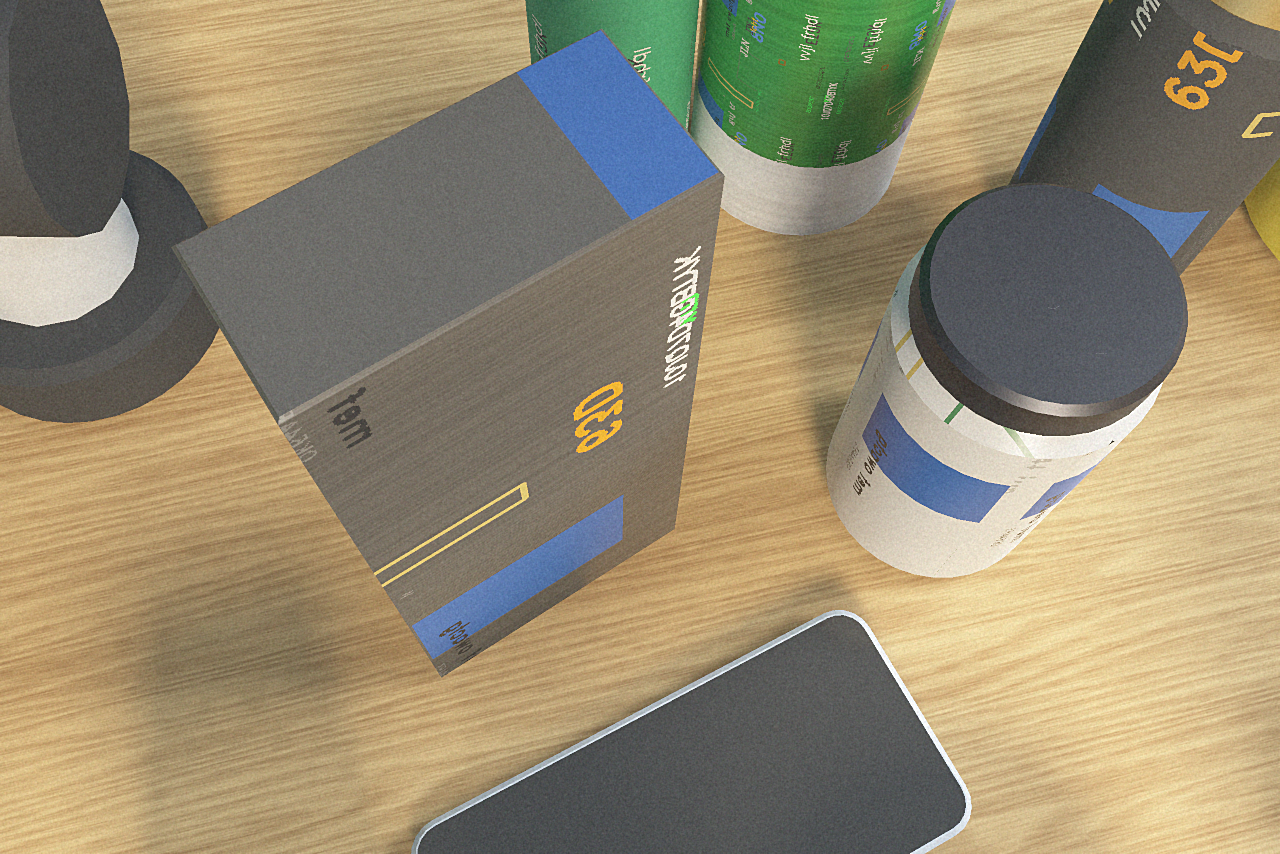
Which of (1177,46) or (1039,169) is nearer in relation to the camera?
(1177,46)

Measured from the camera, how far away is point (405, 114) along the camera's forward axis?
44.0 cm

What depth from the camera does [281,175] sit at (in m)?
0.428

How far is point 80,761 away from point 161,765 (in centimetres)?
2.4

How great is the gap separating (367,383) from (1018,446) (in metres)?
0.158

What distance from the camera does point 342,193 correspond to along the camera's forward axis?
0.656 ft

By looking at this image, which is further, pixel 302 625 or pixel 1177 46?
pixel 302 625

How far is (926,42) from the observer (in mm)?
346

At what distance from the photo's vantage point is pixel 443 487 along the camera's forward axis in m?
0.241

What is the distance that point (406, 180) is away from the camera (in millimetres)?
201

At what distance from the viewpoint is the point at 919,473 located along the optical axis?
308mm

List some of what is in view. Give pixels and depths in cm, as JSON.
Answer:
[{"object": "jar", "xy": [1002, 375], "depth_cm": 26.3}]

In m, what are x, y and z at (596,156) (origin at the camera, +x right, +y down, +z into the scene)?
(-0.007, -0.046, 0.204)

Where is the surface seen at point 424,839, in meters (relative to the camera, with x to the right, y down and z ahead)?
(-0.060, 0.115, 0.331)

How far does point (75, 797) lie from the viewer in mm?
341

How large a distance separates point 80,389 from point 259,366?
0.210m

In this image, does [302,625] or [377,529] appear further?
[302,625]

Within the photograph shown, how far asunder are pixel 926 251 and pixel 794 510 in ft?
0.409
